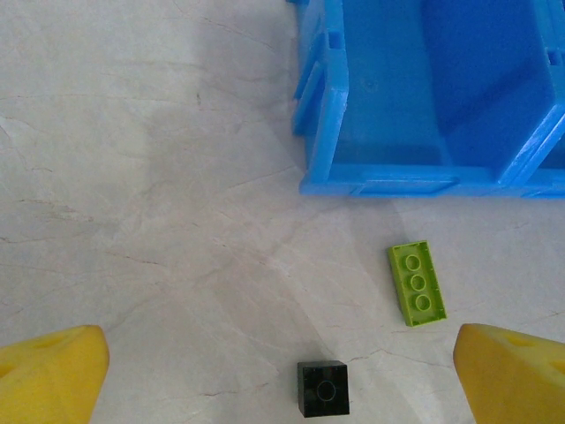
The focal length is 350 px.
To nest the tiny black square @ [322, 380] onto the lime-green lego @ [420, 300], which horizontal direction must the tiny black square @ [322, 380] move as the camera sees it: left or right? Right
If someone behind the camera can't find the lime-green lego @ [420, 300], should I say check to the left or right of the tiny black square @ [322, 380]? Right
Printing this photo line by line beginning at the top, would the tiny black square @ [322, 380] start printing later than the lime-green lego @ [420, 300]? Yes
